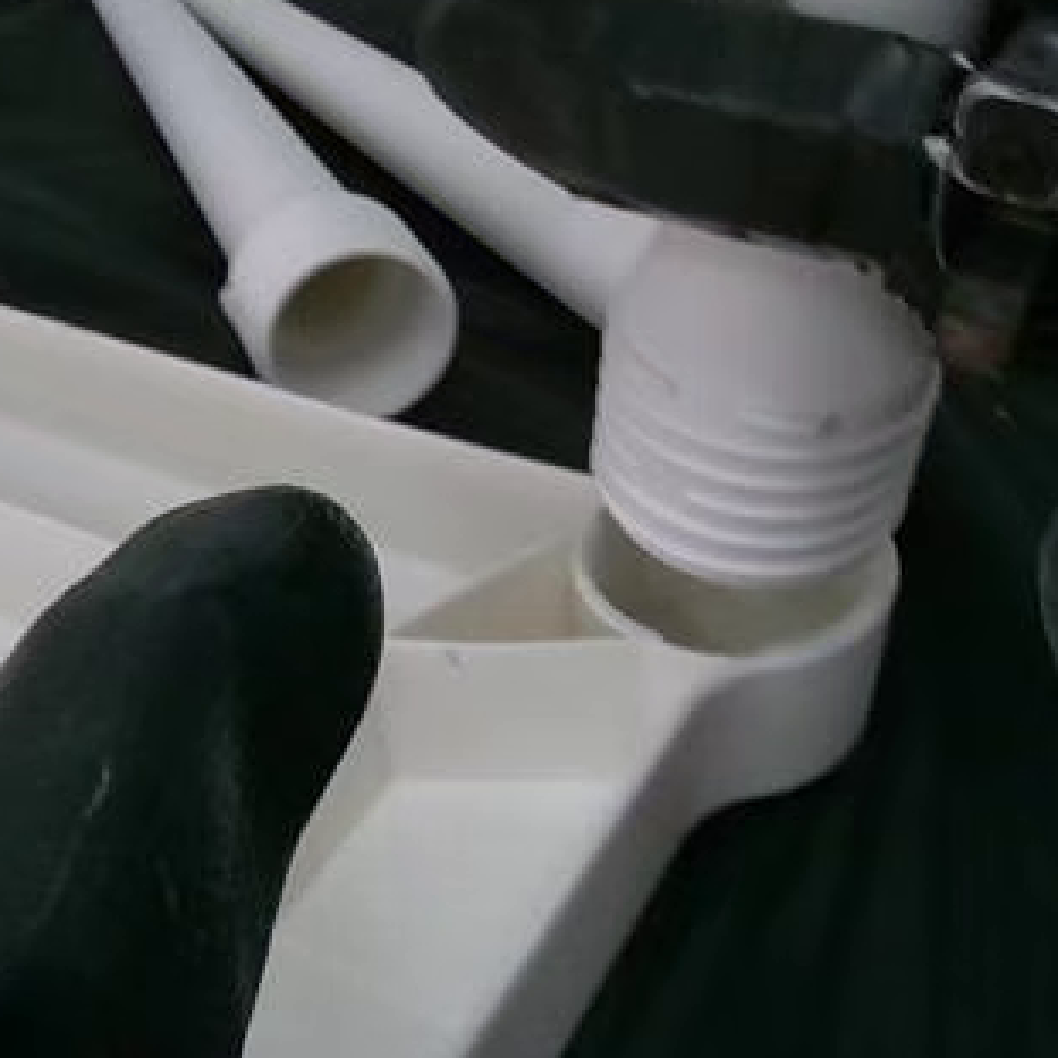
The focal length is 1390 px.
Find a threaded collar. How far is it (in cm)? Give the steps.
Location: (760, 423)
Edges: (598, 382), (921, 452)
Apparent size = √((921 - 598)² + (452 - 382)²) = 330 px
True size ≈ 5.3 cm
Distance = focal length × true size / apparent size = 1390 × 5.3 / 330 = 22.3 cm
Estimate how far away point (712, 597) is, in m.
0.232
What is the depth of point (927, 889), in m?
0.246
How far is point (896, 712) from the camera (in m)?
0.277
